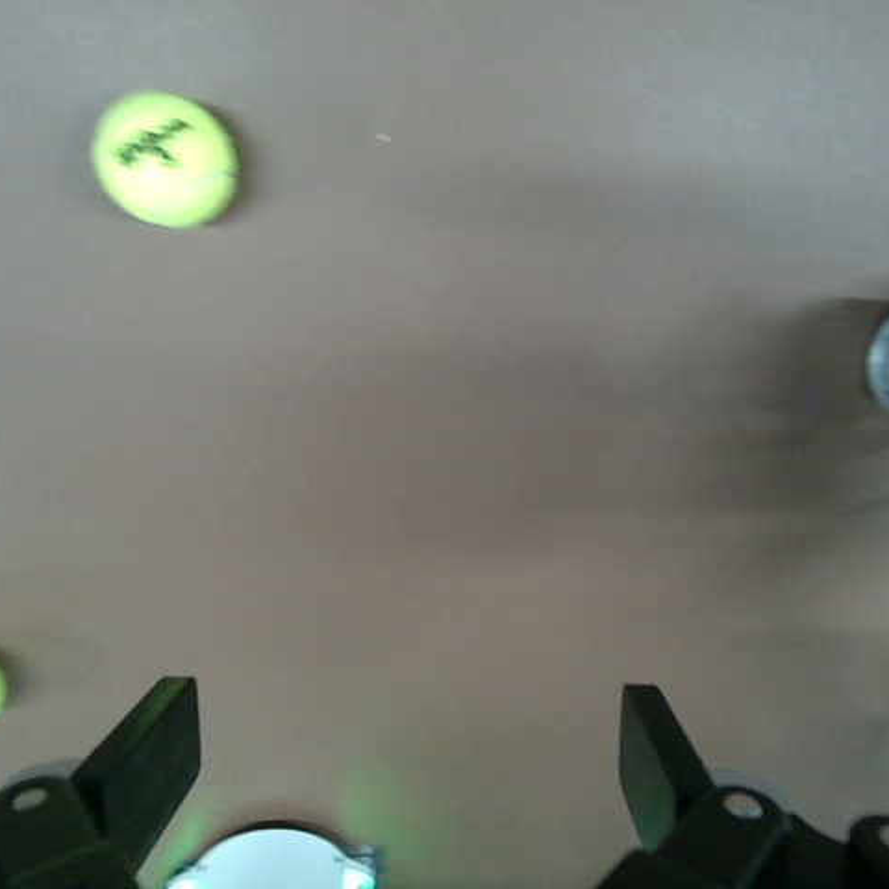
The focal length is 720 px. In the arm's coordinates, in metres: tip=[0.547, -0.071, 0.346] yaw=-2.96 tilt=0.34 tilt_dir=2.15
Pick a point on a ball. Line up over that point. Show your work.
Ball: at (163, 156)
Where the gripper would land: (368, 344)
Gap right in the image ≈ -0.101 m
Gap up in the image ≈ 0.122 m
Image right, in the arm's axes = (cos(yaw), sin(yaw)) = (cos(-2.96), sin(-2.96)) = (-0.984, -0.181)
Image up, in the arm's axes = (-sin(yaw), cos(yaw)) = (0.181, -0.984)
Move = gap right × image right + gap up × image up = -0.101 × (-0.984, -0.181) + 0.122 × (0.181, -0.984) = (0.121, -0.102) m
Goal = tip + move = (0.547, -0.071) + (0.121, -0.102) = (0.668, -0.173) m
Distance to move = √(0.121² + (-0.102)²) = 0.158 m
Lined up to begin with (within 0.02 m)? 0.158 ≥ 0.02, so no
